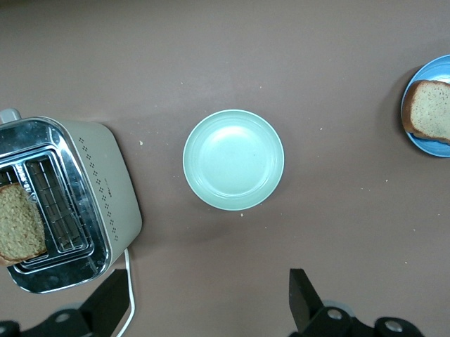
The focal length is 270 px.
Suppose a robot must pull the toaster, not push it, so it ends up further off-centre in the image. Which side of the toaster should the gripper hold, right or left?
left
If the gripper moved a little to the right in this view, would it get closer to the toaster?
no
